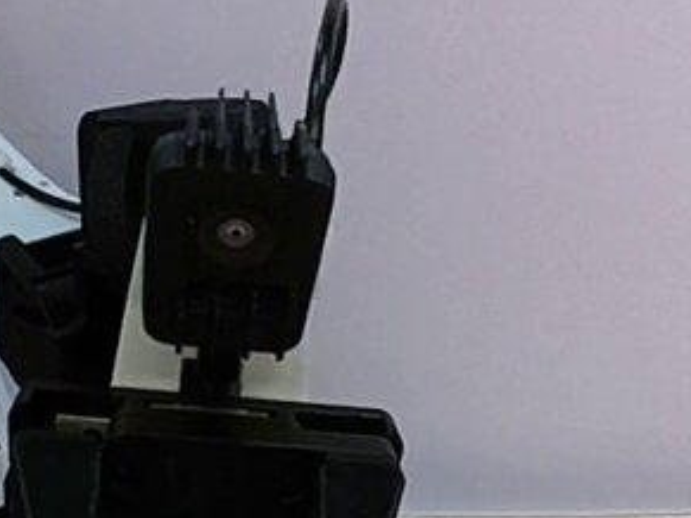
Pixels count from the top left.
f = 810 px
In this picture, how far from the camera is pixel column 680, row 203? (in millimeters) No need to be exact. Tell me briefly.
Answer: Estimated at 722 mm.
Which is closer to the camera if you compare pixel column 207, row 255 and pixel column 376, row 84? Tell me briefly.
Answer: Pixel column 207, row 255 is closer.
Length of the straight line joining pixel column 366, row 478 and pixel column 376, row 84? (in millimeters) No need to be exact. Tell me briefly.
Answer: approx 491 mm
